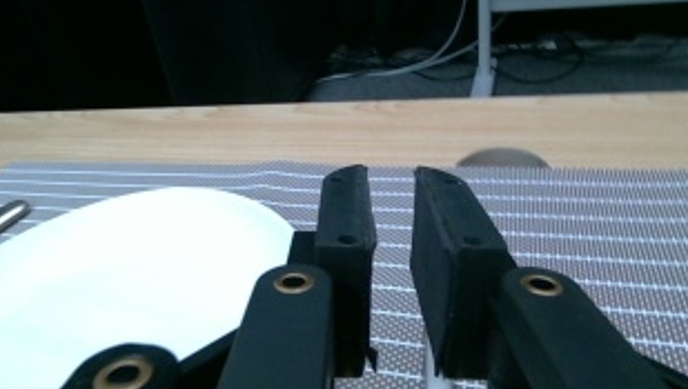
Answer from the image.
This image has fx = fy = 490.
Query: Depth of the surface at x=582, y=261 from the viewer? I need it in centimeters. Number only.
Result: 20
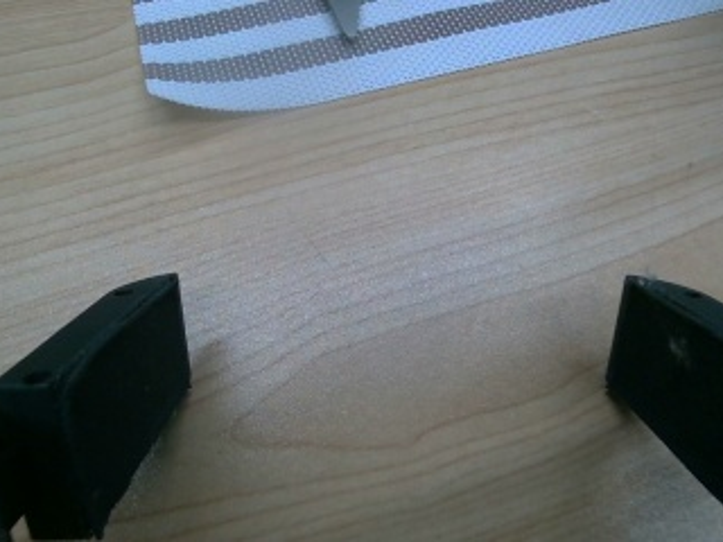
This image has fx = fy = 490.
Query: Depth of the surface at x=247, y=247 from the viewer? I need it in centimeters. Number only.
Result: 11
